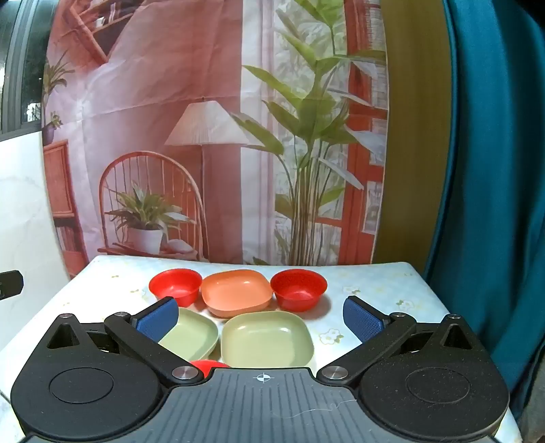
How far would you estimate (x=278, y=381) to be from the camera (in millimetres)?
55

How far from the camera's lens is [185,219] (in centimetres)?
76.6

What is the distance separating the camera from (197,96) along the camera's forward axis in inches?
24.11

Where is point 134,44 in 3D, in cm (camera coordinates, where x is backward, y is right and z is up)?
(-55.1, -40.0, 61.0)

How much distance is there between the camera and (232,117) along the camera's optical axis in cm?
62.8

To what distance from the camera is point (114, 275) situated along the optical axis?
0.630m

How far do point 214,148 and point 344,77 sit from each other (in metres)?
0.409

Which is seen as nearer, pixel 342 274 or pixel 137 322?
pixel 137 322

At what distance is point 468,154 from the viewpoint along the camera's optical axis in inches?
17.59

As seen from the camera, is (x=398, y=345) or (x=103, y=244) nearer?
(x=398, y=345)

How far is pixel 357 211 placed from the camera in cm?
68.3

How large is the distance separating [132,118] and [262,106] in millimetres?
406

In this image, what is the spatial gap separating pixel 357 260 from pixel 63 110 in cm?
118.3

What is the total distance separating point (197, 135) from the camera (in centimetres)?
65.8

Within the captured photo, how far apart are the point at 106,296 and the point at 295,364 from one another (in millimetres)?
474

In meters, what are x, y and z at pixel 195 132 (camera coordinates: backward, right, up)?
(-0.654, -0.186, 0.295)

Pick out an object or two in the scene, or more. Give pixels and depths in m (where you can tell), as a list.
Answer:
- teal curtain (494, 170)
- orange square plate (235, 291): 0.574 m
- floral table (374, 289): 0.575 m
- printed backdrop (210, 136): 0.655 m

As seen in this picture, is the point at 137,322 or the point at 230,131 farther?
the point at 230,131
